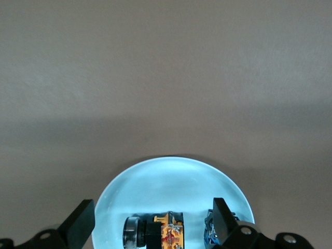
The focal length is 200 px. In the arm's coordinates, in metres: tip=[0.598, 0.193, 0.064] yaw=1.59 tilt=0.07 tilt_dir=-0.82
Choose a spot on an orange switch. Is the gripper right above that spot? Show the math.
Orange switch: pixel (161, 233)
Spot straight below the gripper: (161, 172)
Error right in the image: about 0.001 m
Error up in the image: about -0.060 m
Image right, in the arm's axes = (cos(yaw), sin(yaw)) = (cos(1.59), sin(1.59)) = (-0.019, 1.000)
Image up, in the arm's axes = (-sin(yaw), cos(yaw)) = (-1.000, -0.019)
Move = error right * image right + error up * image up = 0.001 * (-0.019, 1.000) + (-0.060) * (-1.000, -0.019) = (0.060, 0.002) m
New position = tip + move = (0.598, 0.193) + (0.060, 0.002) = (0.658, 0.195) m
Length of the move = sqrt(0.060^2 + 0.002^2) = 0.060 m
Lined up (within 0.02 m)? 0.060 >= 0.02, so no
